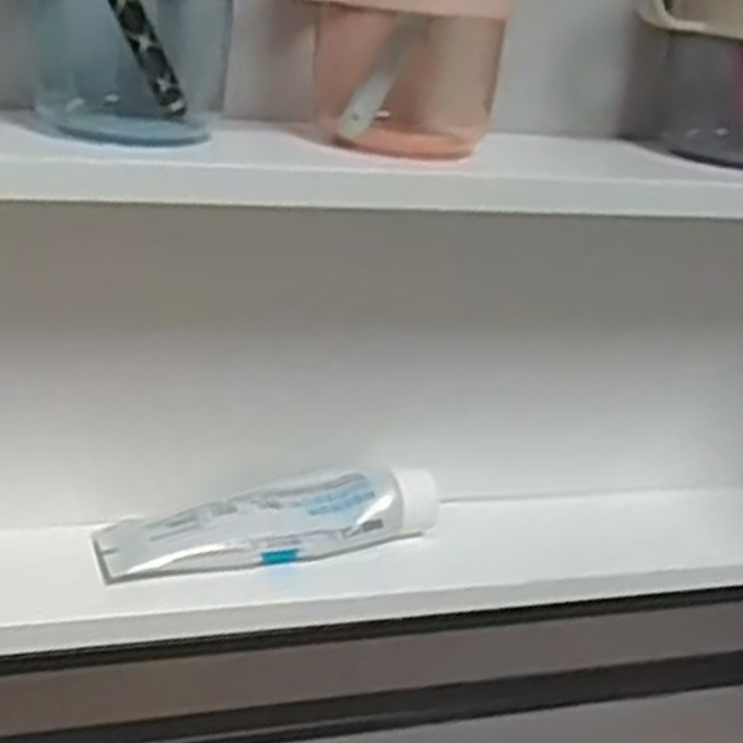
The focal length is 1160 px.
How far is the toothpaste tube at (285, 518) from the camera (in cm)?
55.4
